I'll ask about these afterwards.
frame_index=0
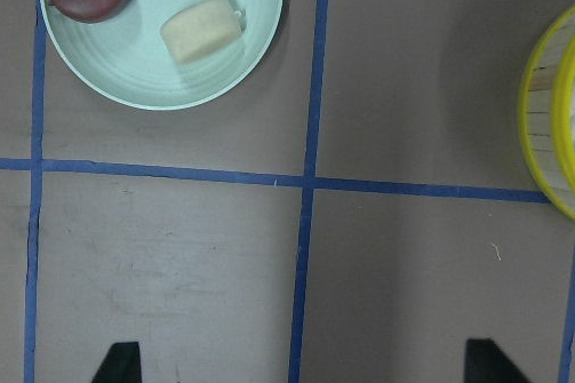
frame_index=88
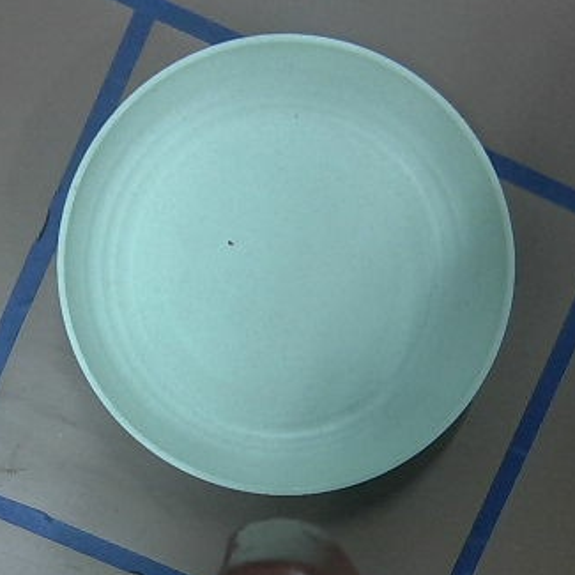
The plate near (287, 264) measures 20 centimetres across.
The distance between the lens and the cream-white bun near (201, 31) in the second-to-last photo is 42 centimetres.
